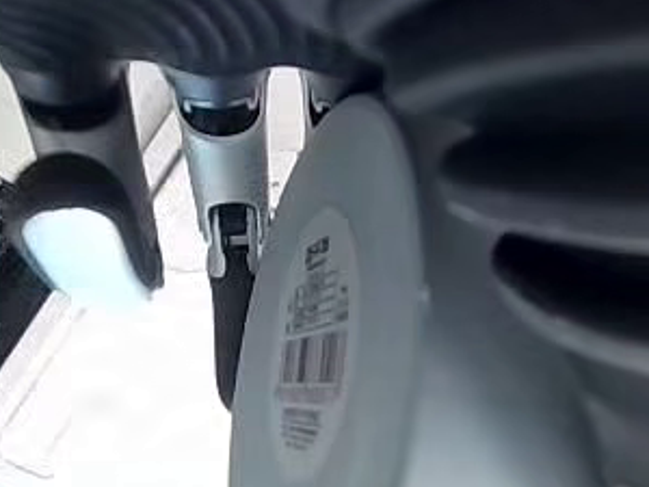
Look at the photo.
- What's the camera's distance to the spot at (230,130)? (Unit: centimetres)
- 14.9 cm
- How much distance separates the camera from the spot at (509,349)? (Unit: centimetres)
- 7.4 cm
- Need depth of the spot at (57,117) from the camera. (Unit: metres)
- 0.114 m
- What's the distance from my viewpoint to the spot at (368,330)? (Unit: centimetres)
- 8.4 cm
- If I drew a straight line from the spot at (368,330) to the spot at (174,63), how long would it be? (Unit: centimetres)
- 4.7 cm
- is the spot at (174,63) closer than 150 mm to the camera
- yep
